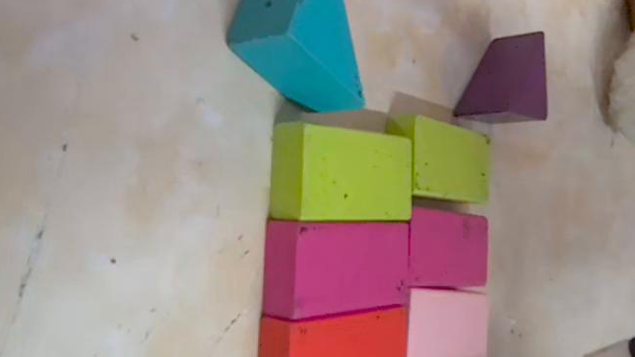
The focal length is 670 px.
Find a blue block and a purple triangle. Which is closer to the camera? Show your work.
Blue block: pixel (287, 38), depth ≈ 19.3 cm
Purple triangle: pixel (504, 95), depth ≈ 30.4 cm
Comparison: 19.3 < 30.4
Closer to the camera: blue block
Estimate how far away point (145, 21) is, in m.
0.189
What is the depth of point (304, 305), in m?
0.209
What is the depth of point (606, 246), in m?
0.448
